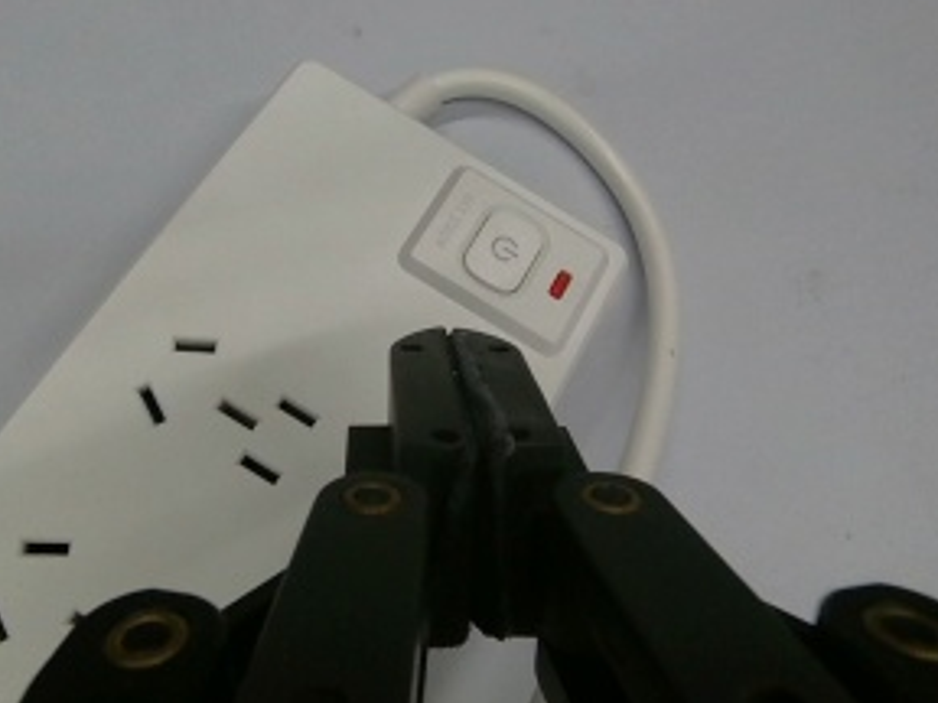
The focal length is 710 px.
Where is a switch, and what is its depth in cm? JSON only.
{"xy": [503, 248], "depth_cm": 14.7}
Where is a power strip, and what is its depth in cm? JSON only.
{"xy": [350, 239], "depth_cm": 14.5}
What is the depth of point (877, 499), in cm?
17.4
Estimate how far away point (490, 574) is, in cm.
8.1
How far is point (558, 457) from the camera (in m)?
0.079
